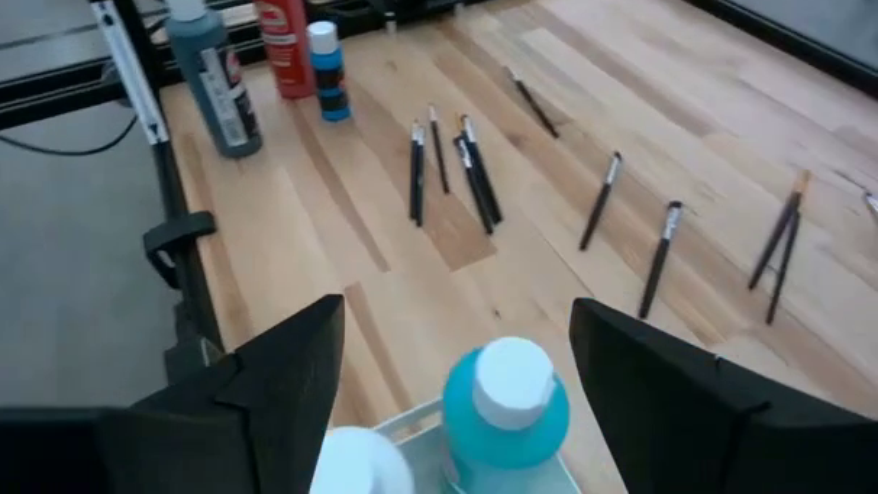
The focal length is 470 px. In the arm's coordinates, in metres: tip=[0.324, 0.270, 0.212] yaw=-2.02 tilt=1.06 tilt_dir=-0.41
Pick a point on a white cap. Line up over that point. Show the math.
White cap: at (506, 404)
Going straight down, the gripper lands at: (458, 433)
Offset right in the image ≈ 0.015 m
Offset up in the image ≈ 0.001 m
Image right, in the arm's axes = (cos(yaw), sin(yaw)) = (cos(-2.02), sin(-2.02)) = (-0.434, -0.901)
Image up, in the arm's axes = (-sin(yaw), cos(yaw)) = (0.901, -0.434)
Move = offset right × image right + offset up × image up = 0.015 × (-0.434, -0.901) + 0.001 × (0.901, -0.434) = (-0.006, -0.014) m
New position = tip + move = (0.324, 0.270) + (-0.006, -0.014) = (0.318, 0.256) m
Distance to move = √((-0.006)² + (-0.014)²) = 0.015 m
Lined up to begin with (within 0.02 m)? 0.015 < 0.02, so yes
